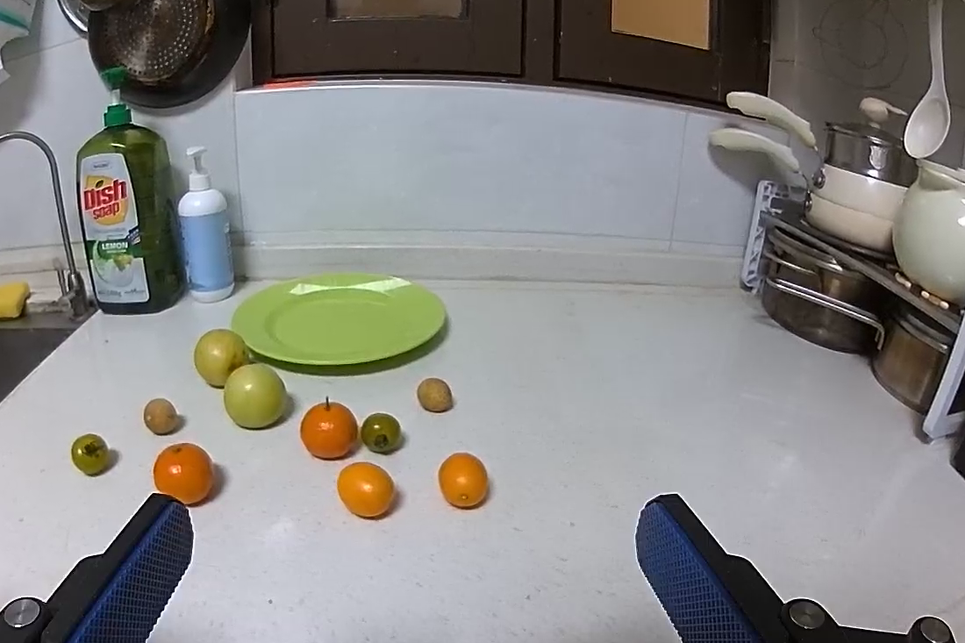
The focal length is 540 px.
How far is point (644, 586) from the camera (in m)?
0.267
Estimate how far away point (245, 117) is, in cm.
61.7
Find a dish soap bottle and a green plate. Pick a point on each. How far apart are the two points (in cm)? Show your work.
Dish soap bottle: at (122, 166), depth: about 51.5 cm
Green plate: at (321, 320), depth: about 57.1 cm
Gap across the image: about 28.2 cm
Depth gap = 57.1 - 51.5 = 5.6 cm
Distance = sqrt(gap across the image^2 + depth gap^2) = sqrt(28.2^2 + 5.6^2) = 28.8 cm
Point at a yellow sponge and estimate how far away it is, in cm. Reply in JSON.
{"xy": [4, 300], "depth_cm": 61.7}
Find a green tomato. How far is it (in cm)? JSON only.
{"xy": [380, 435], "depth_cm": 37.2}
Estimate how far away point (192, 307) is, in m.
0.619
